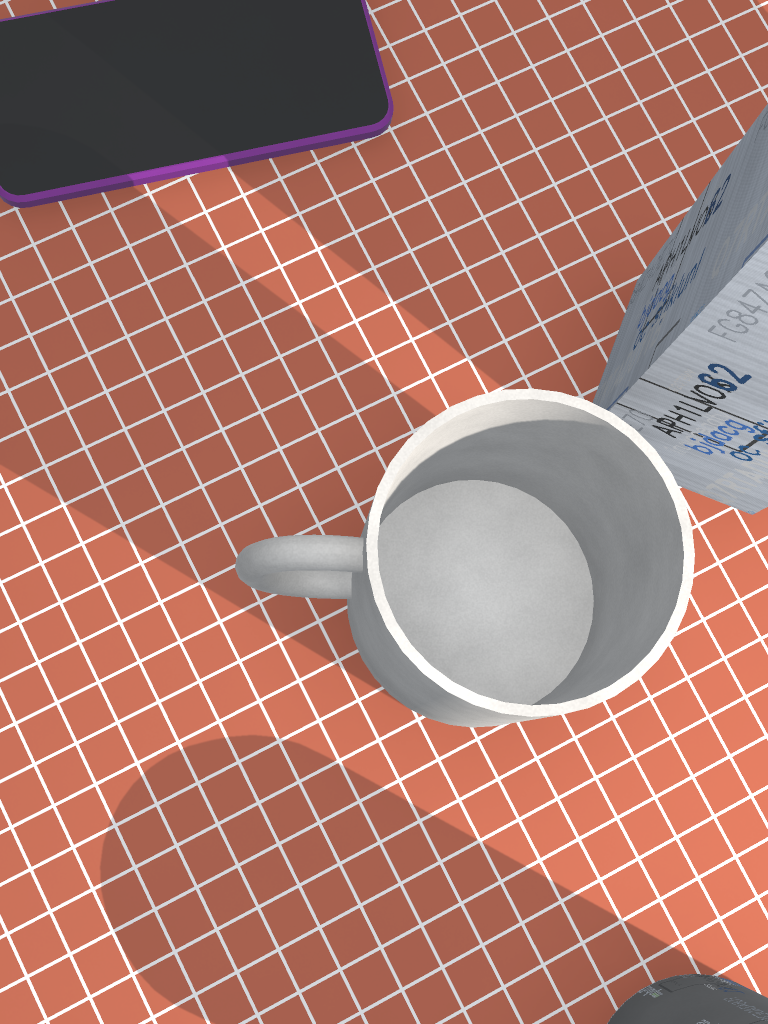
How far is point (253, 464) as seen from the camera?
475 millimetres

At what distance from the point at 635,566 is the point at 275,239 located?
182 mm

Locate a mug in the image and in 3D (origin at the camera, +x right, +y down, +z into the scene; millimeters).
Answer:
[505,561], at (43, 17, 472)

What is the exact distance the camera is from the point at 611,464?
39.6 cm

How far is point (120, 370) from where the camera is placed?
47.8 cm

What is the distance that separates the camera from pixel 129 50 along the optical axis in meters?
0.492

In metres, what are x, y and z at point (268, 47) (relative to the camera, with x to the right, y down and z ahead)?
(-0.043, -0.172, 0.496)

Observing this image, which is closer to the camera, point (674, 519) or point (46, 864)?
point (674, 519)

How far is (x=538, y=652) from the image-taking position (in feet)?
1.531

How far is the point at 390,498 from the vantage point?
41.9cm

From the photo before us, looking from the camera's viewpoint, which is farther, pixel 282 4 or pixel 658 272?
pixel 282 4

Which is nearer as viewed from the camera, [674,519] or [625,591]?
[674,519]

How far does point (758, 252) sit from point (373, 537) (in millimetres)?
123

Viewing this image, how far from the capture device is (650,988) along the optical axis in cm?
44.4

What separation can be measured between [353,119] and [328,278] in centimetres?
6.0

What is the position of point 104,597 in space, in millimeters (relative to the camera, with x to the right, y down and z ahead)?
(-96, 29, 463)

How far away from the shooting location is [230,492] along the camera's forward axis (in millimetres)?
473

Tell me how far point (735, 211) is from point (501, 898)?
240 mm
